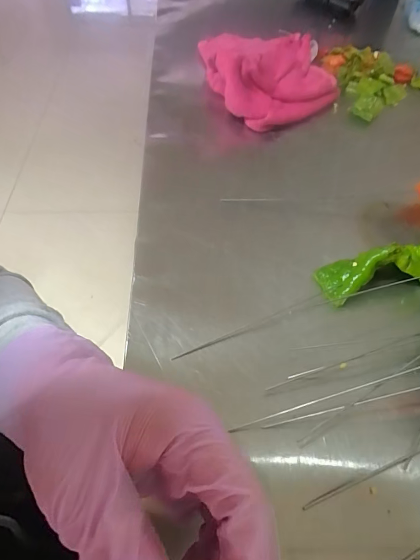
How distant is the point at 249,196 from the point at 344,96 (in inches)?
8.45

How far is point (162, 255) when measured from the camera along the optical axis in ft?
0.920

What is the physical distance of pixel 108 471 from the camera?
11.7 centimetres

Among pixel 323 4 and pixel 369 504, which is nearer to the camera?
pixel 369 504

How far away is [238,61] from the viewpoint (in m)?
0.369

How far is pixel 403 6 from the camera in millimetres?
604

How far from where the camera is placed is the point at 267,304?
0.258 meters

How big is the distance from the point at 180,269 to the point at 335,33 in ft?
1.863

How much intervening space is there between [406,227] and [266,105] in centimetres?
18.6

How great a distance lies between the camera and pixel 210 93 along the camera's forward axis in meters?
0.427

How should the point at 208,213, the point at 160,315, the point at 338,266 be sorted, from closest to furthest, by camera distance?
the point at 160,315 < the point at 338,266 < the point at 208,213

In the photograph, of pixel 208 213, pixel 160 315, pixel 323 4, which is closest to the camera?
pixel 160 315

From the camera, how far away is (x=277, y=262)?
0.284 meters

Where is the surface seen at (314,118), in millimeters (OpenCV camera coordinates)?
(116, -180, 389)

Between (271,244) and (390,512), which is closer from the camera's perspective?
(390,512)

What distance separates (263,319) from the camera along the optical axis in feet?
0.822

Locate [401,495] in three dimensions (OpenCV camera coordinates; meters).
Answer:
(0.105, 0.119, 0.192)

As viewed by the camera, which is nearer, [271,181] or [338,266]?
[338,266]

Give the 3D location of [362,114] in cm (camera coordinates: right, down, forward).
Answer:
(17.1, -18.5, 39.2)

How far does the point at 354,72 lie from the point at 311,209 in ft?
0.709

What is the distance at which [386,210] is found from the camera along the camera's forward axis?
0.334 m

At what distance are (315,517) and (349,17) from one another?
70.1 cm

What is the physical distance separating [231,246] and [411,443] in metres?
0.184
